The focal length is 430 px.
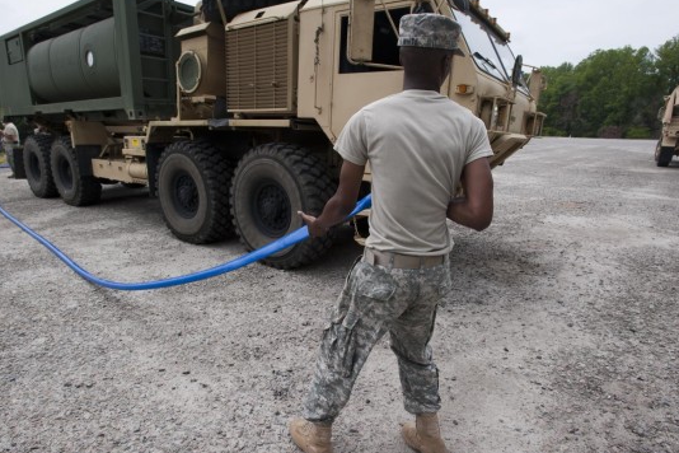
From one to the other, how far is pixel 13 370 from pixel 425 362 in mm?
2634

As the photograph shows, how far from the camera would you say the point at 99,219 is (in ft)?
22.7

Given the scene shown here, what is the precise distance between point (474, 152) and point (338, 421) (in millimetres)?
1627

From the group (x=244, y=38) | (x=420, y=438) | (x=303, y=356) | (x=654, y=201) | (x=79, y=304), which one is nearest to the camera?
(x=420, y=438)

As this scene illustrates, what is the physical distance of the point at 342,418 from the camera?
240 centimetres

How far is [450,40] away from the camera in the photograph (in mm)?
1658

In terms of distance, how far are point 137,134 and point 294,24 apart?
3958mm

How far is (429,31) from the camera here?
1624 mm

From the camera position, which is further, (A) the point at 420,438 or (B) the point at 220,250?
(B) the point at 220,250

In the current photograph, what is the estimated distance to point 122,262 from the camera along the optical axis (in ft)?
15.7

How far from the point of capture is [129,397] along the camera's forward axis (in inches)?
97.9

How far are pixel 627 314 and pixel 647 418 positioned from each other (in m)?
1.54

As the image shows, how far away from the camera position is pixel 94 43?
6.24m

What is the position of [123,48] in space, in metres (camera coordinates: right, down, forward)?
(-2.87, -2.36, 5.64)

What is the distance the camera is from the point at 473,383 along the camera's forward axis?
2.76 m

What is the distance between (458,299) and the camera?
13.0 ft

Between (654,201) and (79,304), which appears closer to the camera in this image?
(79,304)

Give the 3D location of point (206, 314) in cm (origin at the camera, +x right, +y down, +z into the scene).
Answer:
(-113, 75, 357)

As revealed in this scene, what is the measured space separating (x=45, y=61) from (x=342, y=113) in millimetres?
6379

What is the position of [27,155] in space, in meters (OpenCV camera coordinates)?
(-6.73, -1.52, 9.00)

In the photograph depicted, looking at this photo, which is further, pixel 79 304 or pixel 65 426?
pixel 79 304

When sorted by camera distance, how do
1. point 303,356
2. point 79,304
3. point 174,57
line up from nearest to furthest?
1. point 303,356
2. point 79,304
3. point 174,57

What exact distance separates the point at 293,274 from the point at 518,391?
8.17 feet
